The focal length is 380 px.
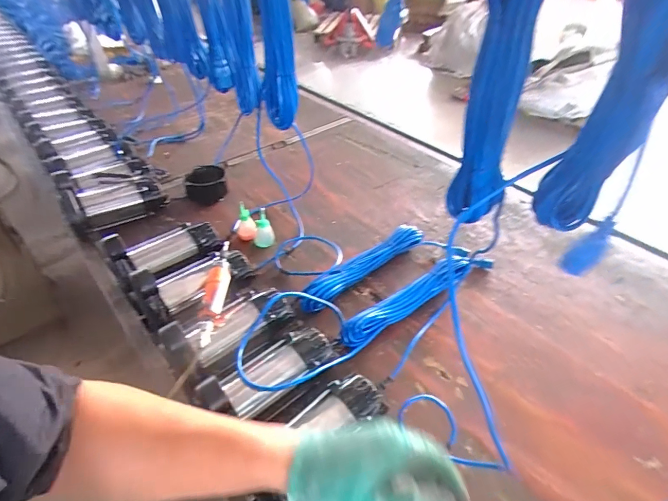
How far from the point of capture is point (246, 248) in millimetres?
951

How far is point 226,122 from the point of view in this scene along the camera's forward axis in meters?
1.397

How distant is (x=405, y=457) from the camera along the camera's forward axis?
31.1 cm

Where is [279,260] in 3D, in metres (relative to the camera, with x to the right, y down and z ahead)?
(-0.129, 0.024, 0.894)

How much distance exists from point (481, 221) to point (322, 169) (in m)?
0.489

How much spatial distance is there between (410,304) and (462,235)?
0.996 feet

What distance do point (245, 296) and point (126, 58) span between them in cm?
166.7

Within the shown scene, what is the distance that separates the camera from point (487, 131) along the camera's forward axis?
457 millimetres

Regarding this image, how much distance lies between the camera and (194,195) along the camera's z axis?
3.551 ft

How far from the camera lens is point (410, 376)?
28.21 inches

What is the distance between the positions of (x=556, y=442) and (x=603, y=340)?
269 mm

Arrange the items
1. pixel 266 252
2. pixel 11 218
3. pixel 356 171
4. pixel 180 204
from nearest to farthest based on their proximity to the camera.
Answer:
1. pixel 266 252
2. pixel 180 204
3. pixel 356 171
4. pixel 11 218

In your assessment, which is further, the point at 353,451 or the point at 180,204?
the point at 180,204

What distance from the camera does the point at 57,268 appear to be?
1.730 meters

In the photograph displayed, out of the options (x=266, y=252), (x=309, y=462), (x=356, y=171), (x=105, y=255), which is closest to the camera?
(x=309, y=462)

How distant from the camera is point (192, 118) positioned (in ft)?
4.473

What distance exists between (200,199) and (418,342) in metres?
0.725

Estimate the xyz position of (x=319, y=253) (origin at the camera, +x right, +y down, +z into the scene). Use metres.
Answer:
(-0.036, 0.007, 0.930)

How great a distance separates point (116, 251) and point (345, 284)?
0.480 m

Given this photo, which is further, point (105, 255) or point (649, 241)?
point (649, 241)

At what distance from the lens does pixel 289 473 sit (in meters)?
0.309

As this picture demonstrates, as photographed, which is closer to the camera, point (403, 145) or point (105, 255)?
point (105, 255)

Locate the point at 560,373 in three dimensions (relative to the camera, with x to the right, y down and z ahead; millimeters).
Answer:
(438, 238, 735)
